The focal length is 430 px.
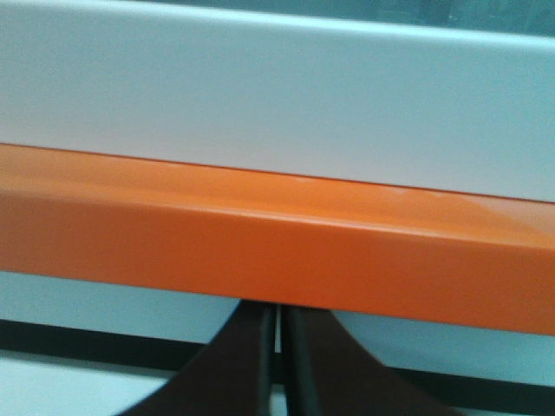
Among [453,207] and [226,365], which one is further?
[453,207]

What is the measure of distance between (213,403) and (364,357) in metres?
0.028

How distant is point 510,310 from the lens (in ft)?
0.287

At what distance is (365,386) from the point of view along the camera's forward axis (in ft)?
0.217

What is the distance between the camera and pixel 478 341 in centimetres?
14.6

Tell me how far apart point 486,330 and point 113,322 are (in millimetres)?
130

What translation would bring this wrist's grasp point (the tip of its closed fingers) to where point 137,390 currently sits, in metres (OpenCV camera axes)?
(-0.050, 0.040, 0.035)

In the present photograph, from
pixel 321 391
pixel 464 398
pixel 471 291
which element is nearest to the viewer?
pixel 321 391

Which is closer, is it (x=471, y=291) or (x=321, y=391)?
(x=321, y=391)

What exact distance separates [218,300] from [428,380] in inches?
3.14

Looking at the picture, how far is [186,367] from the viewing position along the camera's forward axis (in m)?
0.073

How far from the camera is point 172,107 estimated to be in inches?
3.99

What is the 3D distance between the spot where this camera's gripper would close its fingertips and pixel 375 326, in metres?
0.046

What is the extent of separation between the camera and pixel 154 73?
0.098 metres

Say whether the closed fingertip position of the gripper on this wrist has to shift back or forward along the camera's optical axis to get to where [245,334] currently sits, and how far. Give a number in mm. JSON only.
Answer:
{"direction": "back", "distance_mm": 37}

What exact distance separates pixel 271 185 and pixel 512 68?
0.182 feet

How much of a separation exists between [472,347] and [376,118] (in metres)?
0.096

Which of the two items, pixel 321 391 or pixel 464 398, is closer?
pixel 321 391

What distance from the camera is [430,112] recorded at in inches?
3.67

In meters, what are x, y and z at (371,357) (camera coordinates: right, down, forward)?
(0.016, 0.028, 0.076)

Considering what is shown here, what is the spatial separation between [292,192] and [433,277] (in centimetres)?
3.5

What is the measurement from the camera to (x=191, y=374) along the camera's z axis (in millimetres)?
70

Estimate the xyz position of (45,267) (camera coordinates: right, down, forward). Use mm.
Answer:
(-50, 16, 94)

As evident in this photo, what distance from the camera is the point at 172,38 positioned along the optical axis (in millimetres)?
93

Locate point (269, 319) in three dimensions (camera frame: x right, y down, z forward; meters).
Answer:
(-0.002, 0.026, 0.092)

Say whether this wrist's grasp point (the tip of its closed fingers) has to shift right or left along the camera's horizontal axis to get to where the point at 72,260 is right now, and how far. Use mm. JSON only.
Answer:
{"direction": "left", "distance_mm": 44}

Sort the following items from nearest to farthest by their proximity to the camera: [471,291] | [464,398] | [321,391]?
[321,391]
[471,291]
[464,398]
